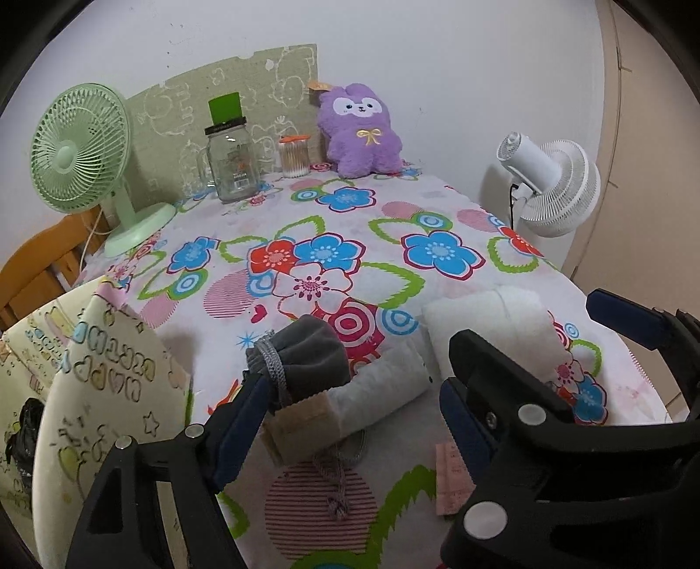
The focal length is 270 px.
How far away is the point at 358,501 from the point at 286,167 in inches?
20.38

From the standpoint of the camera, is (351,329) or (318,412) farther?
(351,329)

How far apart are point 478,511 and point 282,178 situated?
547mm

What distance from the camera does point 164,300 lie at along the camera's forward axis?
23.0cm

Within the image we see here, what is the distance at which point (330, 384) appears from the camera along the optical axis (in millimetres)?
128

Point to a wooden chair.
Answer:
[40,267]

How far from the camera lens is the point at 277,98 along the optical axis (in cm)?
40.9

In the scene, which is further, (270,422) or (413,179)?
(413,179)

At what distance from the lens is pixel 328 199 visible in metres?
0.363

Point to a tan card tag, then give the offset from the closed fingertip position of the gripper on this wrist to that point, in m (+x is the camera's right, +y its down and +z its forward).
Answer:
(302, 431), offset (-0.022, 0.021, -0.022)

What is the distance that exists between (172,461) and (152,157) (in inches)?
24.60

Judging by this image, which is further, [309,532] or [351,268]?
[351,268]

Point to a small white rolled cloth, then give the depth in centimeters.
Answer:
[385,385], 13.1 centimeters

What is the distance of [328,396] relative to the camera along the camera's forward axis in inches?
4.71

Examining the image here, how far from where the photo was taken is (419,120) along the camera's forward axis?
51.0 centimetres

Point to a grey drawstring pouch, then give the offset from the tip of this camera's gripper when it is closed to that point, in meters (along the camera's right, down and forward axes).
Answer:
(306, 359), offset (-0.023, -0.008, 0.003)

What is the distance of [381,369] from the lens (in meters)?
0.132

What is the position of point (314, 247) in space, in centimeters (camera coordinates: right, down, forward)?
(-3.9, -6.0, 27.2)

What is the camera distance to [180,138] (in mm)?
392

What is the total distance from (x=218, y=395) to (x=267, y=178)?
18.16 inches

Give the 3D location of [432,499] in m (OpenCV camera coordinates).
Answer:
(0.040, 0.097, 0.106)

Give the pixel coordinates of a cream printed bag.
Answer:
(101,394)

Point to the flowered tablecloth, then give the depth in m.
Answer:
[350,245], 0.268 m
